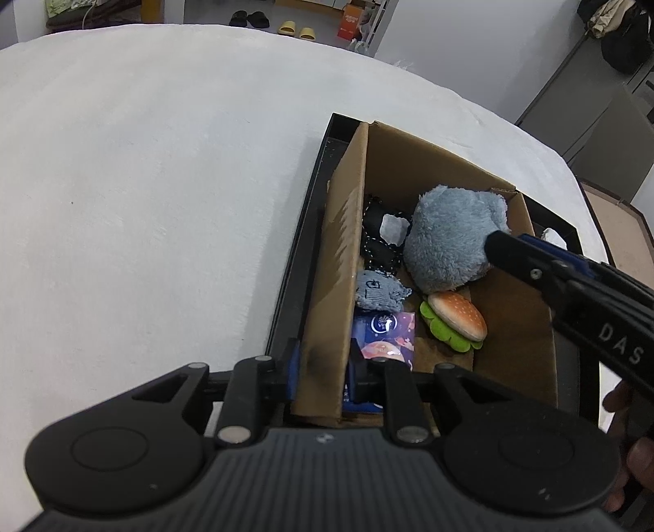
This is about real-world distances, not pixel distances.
Euclidean pixel (399, 177)–pixel (96, 222) = 246 mm
pixel (96, 222) vs pixel (263, 33) closest = pixel (96, 222)
pixel (258, 88) z distance from camera = 334 mm
pixel (399, 177) depth from viewpoint = 217 mm
pixel (337, 67) distance from pixel (320, 346) = 458 mm
pixel (337, 67) depth estimate = 416 mm
viewer distance to pixel (320, 346) = 136 mm
pixel (563, 387) z distance from camera = 237 mm
